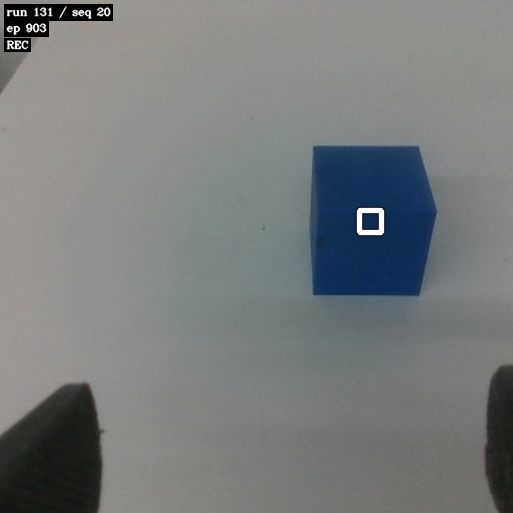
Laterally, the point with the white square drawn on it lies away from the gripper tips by 33 mm right.
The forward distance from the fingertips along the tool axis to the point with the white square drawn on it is 146 mm.
